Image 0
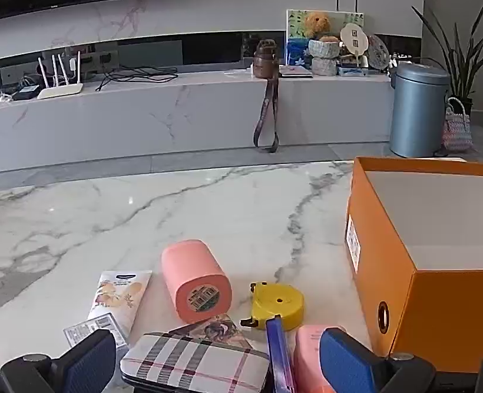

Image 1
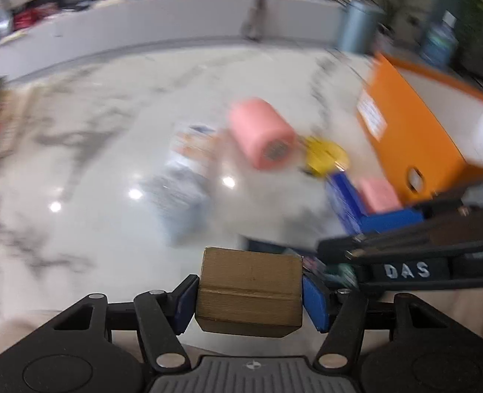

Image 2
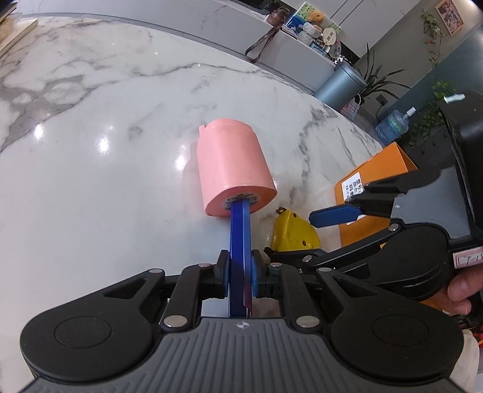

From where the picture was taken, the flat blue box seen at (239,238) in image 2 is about 14.3 cm away.
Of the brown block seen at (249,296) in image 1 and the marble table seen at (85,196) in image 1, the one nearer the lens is the brown block.
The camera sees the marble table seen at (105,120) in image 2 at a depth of 18.2 cm.
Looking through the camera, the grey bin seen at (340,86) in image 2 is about 139.1 cm away.
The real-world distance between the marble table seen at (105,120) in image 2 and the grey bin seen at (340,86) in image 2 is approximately 167.4 cm.
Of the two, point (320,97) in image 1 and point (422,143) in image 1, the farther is point (320,97) in image 1.
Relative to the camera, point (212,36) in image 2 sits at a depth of 122.8 cm.
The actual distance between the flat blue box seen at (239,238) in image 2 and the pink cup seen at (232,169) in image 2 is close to 5.2 cm.
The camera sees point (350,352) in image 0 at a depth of 11.5 cm.
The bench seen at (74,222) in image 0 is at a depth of 58.2 cm.
